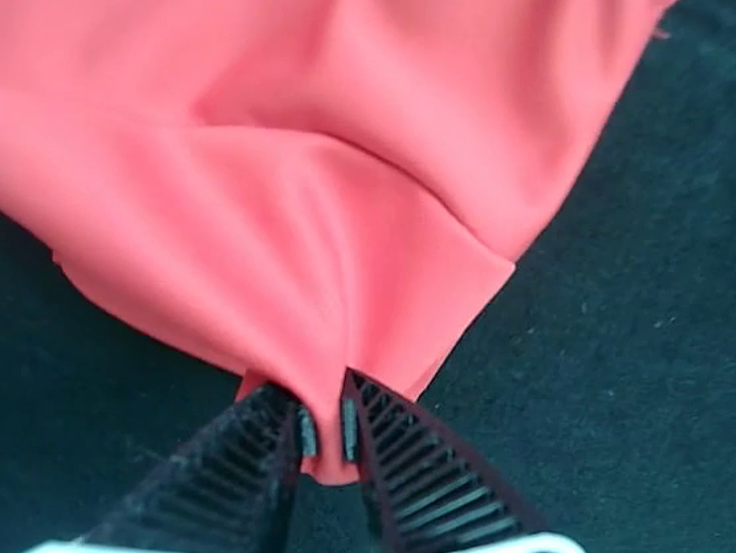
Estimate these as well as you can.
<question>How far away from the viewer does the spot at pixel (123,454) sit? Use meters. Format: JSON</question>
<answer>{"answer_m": 0.193}</answer>
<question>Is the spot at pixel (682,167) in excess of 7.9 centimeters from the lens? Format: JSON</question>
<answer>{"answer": true}</answer>
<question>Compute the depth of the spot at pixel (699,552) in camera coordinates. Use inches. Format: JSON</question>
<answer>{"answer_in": 8.4}</answer>
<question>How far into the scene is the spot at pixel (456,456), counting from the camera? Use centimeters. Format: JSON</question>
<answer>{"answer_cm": 10.0}</answer>
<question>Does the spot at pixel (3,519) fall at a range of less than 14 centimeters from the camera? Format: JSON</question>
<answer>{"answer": false}</answer>
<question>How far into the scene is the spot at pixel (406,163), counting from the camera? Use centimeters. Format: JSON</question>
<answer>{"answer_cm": 15.5}</answer>
